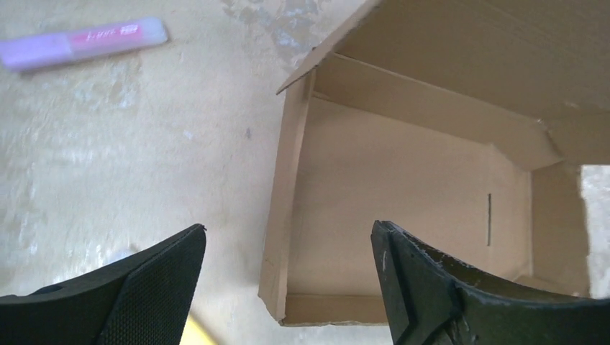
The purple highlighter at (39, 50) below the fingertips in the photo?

no

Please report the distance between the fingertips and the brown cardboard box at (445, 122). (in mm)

238 mm

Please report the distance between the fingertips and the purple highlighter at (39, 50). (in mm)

248 mm

